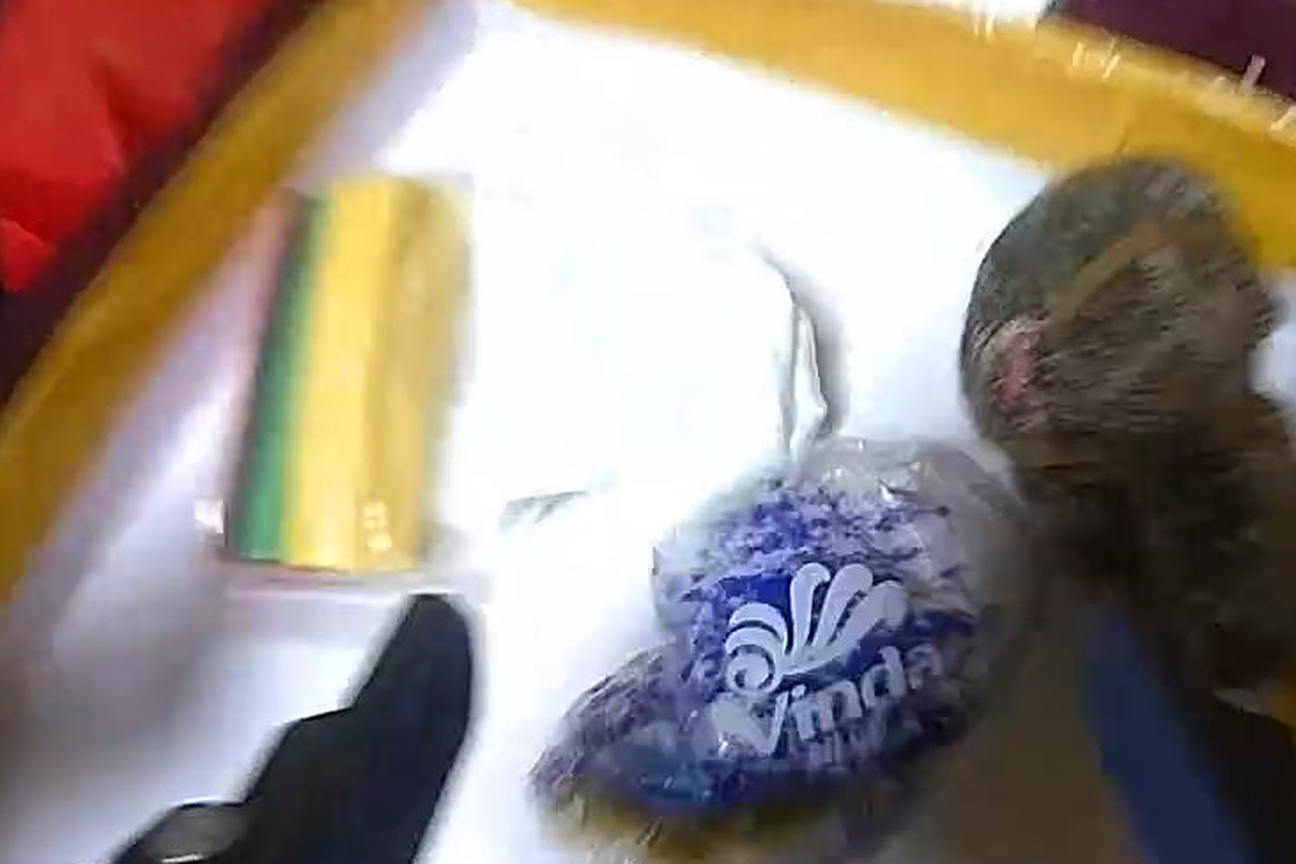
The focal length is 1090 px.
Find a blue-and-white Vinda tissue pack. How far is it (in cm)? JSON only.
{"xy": [843, 604], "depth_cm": 15.2}
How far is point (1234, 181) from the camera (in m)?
0.174
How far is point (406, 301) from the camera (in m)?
0.200
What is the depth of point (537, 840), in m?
0.164
